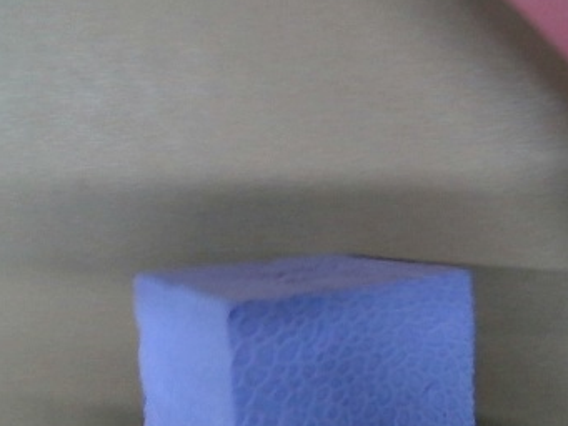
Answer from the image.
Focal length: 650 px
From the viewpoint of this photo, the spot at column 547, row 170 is 17 cm away.
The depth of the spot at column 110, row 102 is 21 cm.
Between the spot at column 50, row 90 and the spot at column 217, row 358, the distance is 13 cm.
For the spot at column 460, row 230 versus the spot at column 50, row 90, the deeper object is the spot at column 50, row 90.
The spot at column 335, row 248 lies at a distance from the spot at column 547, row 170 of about 6 cm.
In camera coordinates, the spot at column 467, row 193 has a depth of 17 cm.
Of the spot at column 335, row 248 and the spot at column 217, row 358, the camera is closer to the spot at column 217, row 358.
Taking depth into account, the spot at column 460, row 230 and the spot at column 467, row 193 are 1 cm apart.
